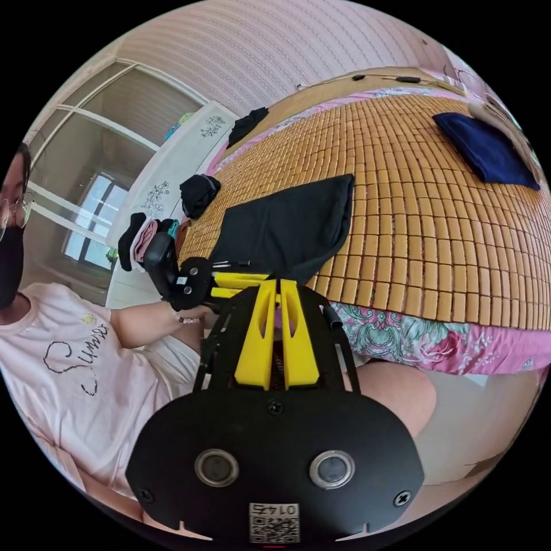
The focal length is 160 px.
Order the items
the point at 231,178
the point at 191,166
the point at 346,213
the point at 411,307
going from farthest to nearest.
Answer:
the point at 191,166, the point at 231,178, the point at 346,213, the point at 411,307

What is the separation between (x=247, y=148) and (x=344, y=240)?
121.7cm

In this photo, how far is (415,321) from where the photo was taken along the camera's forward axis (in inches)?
7.86

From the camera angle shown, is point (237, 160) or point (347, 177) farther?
point (237, 160)

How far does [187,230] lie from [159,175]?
34.34 inches

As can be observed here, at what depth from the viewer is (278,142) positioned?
0.690 m

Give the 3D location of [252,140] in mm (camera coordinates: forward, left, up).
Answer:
(997, 191, 1130)

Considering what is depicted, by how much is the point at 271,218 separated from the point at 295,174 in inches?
8.15

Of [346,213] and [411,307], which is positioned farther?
[346,213]

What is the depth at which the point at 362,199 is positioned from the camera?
12.37 inches

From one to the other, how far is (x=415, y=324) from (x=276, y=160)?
2.566 ft

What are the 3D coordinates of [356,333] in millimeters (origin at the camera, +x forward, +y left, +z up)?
(267, -150, -99)

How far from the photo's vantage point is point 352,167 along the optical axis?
351 millimetres

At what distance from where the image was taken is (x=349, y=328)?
0.275 meters

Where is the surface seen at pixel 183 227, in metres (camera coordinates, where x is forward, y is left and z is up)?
(1.016, 0.674, 0.389)

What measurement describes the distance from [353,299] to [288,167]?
557 mm

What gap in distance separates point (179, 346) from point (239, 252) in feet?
1.298

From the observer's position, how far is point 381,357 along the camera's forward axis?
24.0 cm

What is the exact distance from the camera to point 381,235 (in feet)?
0.886

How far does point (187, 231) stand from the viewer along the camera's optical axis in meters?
1.030

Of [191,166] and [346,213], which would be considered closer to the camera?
[346,213]

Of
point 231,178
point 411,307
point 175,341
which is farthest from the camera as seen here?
point 231,178

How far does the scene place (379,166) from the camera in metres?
0.301
